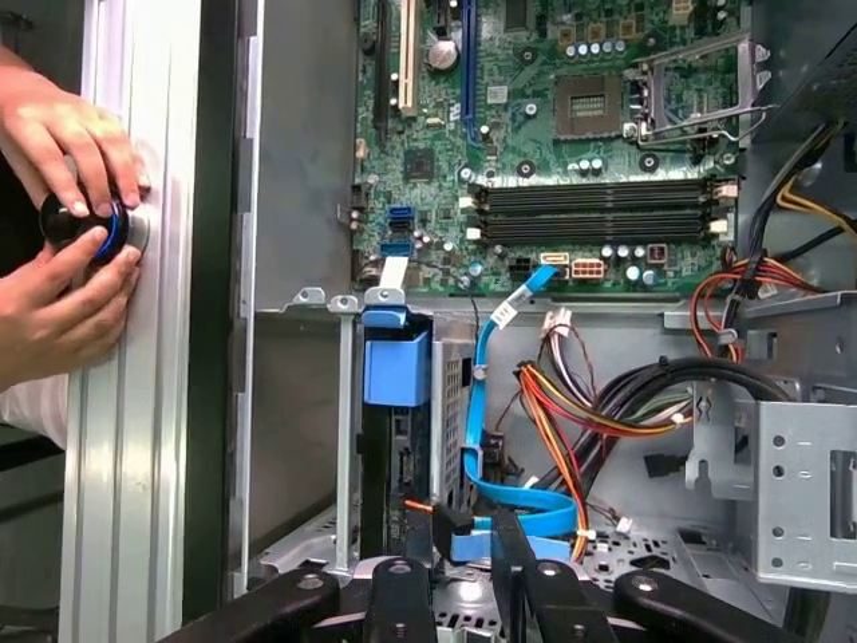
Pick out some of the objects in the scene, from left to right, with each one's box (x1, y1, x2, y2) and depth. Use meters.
aluminum extrusion bar: [60, 0, 201, 643], 0.451 m
green motherboard: [349, 0, 745, 295], 0.359 m
blue plastic latch: [362, 308, 407, 330], 0.218 m
blue plastic latch: [364, 331, 431, 407], 0.221 m
metal drive bracket: [686, 383, 754, 501], 0.279 m
metal drive bracket: [750, 402, 857, 593], 0.176 m

